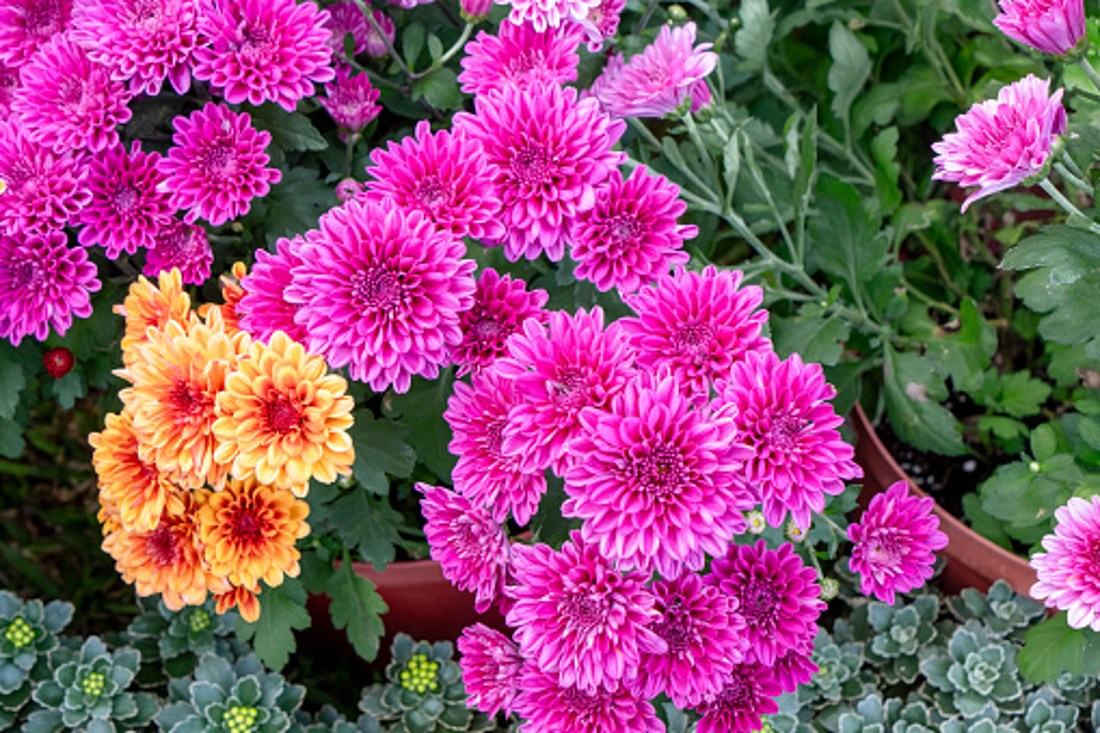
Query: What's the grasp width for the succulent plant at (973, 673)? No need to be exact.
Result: 52 mm
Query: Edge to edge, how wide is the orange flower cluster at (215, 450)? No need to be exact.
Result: 95 mm
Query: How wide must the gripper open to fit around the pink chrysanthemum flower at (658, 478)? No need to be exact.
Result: 65 mm
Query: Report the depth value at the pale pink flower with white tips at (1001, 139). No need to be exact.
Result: 572 mm
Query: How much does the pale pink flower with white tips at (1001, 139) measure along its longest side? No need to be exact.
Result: 55 mm
